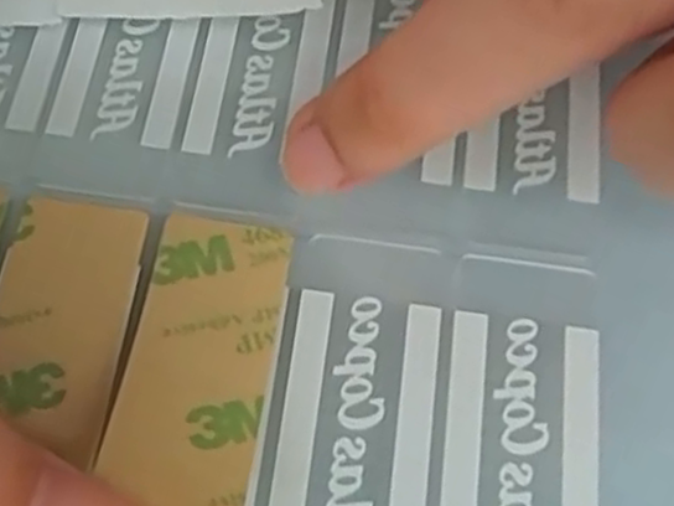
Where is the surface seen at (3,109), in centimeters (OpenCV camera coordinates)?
(-5.4, -2.3, 14.2)

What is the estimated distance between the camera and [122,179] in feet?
0.451

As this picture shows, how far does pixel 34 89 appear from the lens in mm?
144

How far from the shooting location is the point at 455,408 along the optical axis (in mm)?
124

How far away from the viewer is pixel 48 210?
0.436 ft

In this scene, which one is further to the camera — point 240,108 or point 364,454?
point 240,108

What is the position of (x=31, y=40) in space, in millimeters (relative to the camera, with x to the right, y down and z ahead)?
(-51, -36, 148)

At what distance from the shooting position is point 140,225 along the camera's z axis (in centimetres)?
13.3

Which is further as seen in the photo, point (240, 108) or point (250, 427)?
point (240, 108)

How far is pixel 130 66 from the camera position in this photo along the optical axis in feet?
0.482

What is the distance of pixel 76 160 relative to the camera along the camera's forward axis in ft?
0.453

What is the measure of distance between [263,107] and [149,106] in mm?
18

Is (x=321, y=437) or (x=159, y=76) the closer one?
(x=321, y=437)

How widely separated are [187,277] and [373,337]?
2.8 centimetres

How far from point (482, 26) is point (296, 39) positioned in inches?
2.11

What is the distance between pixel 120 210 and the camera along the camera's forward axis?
0.134 metres

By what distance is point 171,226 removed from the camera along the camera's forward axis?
13.2 centimetres

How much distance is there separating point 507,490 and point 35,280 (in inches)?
2.85

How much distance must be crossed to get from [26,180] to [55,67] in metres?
0.022

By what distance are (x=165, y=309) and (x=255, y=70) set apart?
0.046m

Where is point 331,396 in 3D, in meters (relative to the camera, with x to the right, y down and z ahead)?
(-0.001, 0.020, 0.123)
